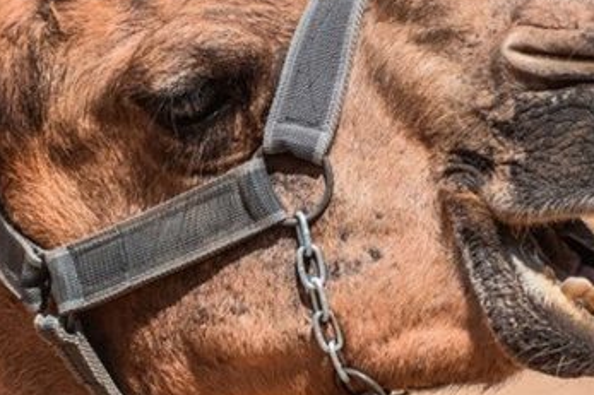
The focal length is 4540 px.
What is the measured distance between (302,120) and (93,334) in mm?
543

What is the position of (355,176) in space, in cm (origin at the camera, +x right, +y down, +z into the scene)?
(8, -3, 629)

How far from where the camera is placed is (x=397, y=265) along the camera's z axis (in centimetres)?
618

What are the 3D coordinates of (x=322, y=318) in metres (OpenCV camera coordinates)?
(0.03, 0.17, 6.18)

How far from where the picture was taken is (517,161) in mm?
6042

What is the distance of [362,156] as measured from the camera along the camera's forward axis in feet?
20.7

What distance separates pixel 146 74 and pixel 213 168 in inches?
6.5

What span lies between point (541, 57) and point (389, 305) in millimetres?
403

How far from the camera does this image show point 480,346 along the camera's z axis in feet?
20.1

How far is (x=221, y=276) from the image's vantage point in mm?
6429

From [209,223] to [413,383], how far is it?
408 mm

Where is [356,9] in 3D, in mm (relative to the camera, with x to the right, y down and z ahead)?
(84, -263, 6343)

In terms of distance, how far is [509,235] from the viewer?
609 cm

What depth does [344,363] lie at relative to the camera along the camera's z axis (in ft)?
20.2

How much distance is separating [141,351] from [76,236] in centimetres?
22

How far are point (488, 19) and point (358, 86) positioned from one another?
22 cm

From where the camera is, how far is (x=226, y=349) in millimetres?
6389

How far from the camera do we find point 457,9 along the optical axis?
6.30 metres
